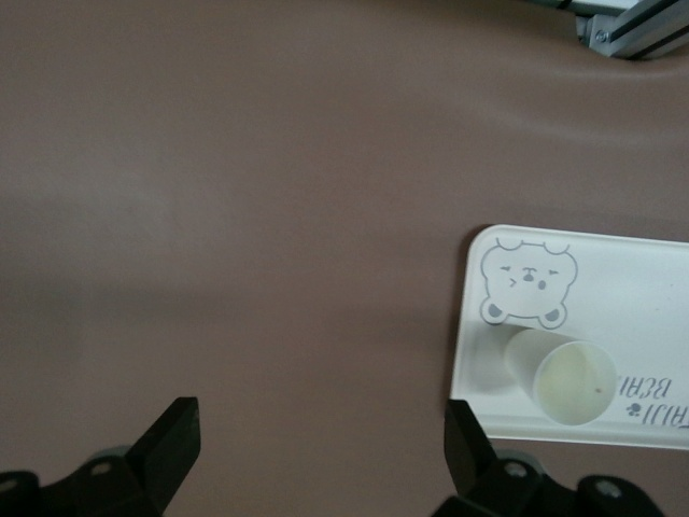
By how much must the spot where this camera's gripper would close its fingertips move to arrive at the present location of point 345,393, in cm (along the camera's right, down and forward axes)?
(0.7, 7.2, 26.6)

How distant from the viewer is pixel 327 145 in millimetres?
407

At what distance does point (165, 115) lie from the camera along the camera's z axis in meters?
0.40

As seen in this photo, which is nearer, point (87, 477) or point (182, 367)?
point (87, 477)

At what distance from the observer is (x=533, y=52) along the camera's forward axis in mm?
410

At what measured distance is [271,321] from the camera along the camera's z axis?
1.375 feet

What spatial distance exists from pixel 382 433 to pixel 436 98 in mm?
345

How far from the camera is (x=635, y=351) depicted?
0.44 metres

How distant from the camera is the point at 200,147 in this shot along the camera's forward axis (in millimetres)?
400

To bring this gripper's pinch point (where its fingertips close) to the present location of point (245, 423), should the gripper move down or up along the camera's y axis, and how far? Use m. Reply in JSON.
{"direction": "down", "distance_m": 0.103}

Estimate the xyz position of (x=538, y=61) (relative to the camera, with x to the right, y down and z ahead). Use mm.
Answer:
(190, -200, 411)

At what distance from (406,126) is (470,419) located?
1.095ft

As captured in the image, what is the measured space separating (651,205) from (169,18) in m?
0.52

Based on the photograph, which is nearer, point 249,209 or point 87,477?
point 87,477

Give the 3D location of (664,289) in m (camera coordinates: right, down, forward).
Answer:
(0.335, 0.027, 0.437)

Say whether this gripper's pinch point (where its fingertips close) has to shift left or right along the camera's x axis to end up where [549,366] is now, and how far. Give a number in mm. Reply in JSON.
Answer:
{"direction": "right", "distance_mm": 187}

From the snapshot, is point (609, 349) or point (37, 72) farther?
point (609, 349)

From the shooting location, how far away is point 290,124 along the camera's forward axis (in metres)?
0.40

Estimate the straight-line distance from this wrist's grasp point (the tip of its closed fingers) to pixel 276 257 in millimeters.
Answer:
266

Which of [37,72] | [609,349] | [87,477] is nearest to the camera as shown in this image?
[87,477]

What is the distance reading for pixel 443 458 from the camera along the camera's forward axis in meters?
0.44

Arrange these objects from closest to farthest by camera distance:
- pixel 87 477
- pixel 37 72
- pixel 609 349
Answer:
pixel 87 477 < pixel 37 72 < pixel 609 349

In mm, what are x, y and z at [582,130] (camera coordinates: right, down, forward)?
(238, -134, 420)

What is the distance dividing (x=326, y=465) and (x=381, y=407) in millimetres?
85

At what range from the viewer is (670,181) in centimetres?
42.9

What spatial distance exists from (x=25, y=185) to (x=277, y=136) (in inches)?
9.63

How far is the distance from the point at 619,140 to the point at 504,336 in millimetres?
232
